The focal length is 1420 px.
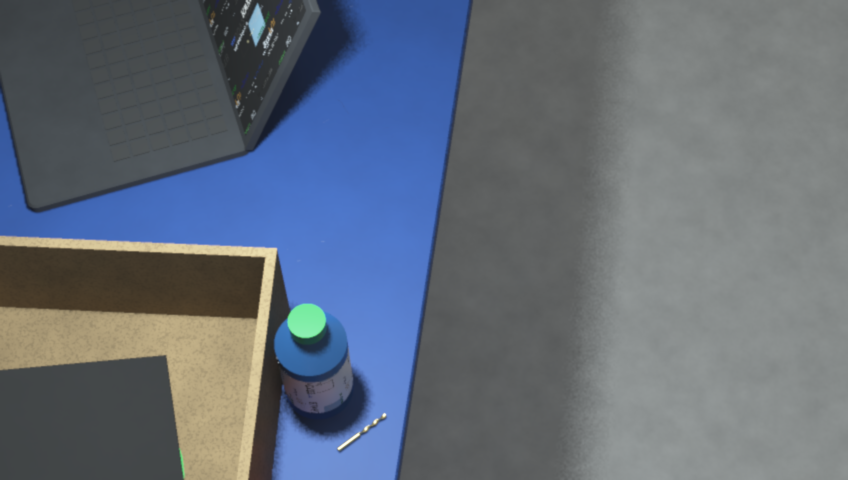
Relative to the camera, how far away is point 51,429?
113.6cm

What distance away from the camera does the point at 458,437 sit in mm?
2141

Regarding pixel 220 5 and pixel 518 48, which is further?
pixel 518 48

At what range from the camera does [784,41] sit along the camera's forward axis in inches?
98.44

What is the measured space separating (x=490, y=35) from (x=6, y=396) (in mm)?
1526

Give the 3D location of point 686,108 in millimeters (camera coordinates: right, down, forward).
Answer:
(451, -226, 2432)

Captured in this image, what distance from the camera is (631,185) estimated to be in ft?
7.73

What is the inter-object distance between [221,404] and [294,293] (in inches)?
4.89

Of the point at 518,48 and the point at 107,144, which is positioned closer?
the point at 107,144

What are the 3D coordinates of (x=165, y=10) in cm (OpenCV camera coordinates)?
(-26.1, -23.2, 143.2)

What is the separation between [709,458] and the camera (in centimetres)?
211.9

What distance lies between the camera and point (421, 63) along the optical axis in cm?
141.1

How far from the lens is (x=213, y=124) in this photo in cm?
136.3

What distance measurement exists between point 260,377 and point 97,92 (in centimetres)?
41.5

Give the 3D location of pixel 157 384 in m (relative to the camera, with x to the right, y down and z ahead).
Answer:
(-0.222, 0.120, 1.178)

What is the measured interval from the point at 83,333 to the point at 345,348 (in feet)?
0.87

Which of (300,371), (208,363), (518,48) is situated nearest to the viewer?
(300,371)

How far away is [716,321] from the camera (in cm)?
223.1

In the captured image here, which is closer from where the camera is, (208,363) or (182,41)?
(208,363)

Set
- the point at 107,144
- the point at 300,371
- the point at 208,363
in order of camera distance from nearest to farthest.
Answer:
the point at 300,371
the point at 208,363
the point at 107,144

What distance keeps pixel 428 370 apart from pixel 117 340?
98.2cm

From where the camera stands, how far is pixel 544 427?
2.15 m

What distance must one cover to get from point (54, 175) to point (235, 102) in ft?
0.60
